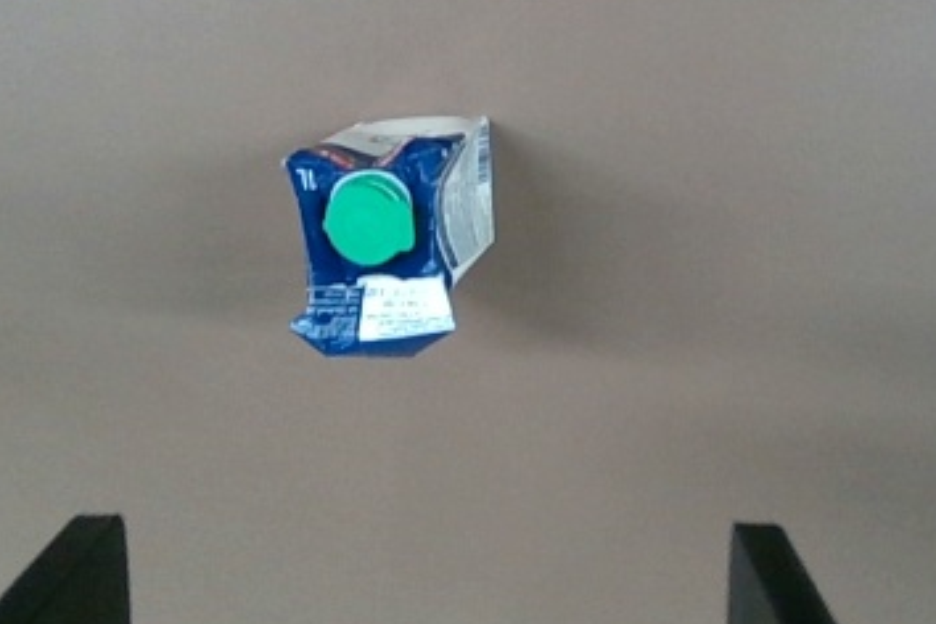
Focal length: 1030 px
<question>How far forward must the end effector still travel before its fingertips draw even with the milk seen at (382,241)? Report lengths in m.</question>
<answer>About 0.210 m along the axis.</answer>
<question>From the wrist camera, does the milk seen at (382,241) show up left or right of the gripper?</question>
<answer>Left, judging by the image.</answer>
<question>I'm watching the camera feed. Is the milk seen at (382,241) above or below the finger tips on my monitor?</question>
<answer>In the shot, the milk seen at (382,241) is above the finger tips.</answer>
